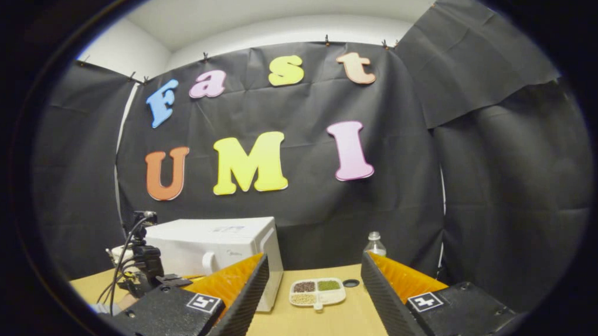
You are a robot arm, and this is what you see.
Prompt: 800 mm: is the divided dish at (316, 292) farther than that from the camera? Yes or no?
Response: No.

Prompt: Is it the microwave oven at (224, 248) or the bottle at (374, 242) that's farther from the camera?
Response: bottle

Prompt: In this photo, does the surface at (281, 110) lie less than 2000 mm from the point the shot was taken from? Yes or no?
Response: Yes.

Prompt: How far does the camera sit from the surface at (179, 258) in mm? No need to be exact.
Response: 348

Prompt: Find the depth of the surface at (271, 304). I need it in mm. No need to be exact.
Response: 354

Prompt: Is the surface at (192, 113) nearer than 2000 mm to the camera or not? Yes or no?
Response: Yes.

